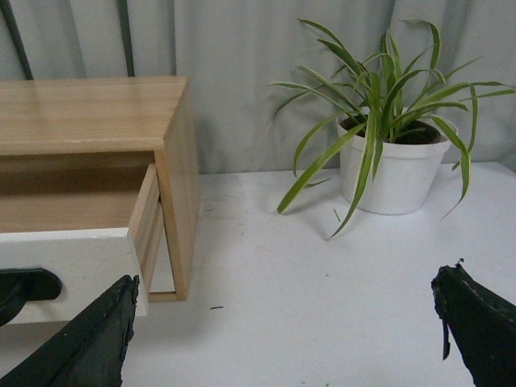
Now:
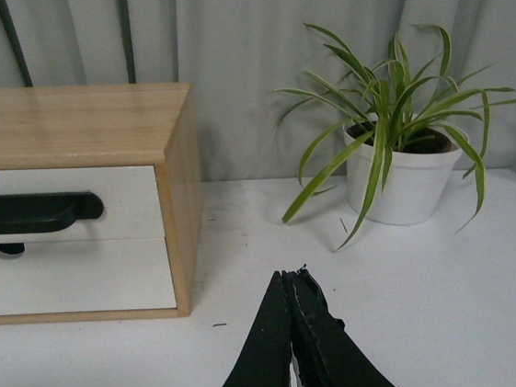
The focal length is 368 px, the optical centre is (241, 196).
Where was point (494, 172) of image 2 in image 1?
[483, 165]
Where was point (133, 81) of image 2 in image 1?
[132, 75]
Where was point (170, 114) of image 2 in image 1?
[168, 105]
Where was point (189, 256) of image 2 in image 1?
[186, 242]
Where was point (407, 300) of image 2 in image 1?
[396, 284]
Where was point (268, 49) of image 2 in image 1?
[263, 43]
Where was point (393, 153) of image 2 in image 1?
[383, 144]
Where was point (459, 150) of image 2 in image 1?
[447, 141]
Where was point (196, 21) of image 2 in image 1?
[193, 16]
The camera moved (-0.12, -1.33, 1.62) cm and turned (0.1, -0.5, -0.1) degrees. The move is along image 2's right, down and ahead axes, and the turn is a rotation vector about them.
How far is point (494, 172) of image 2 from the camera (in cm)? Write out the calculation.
Same point in image 1: (483, 165)
Lens distortion: small
Without the rotation = (483, 165) rotated by (-0.1, 0.5, 0.1) degrees = (488, 166)
Disparity in x = 488 − 494 = -6 px, too small to triangulate
Depth ≈ 71.5 cm
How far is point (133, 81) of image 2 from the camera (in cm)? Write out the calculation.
Same point in image 1: (132, 75)
Lens distortion: small
Without the rotation = (132, 75) rotated by (-0.1, 0.5, 0.1) degrees = (136, 76)
Disparity in y = 76 − 81 = -5 px, too small to triangulate
Depth ≈ 58.5 cm
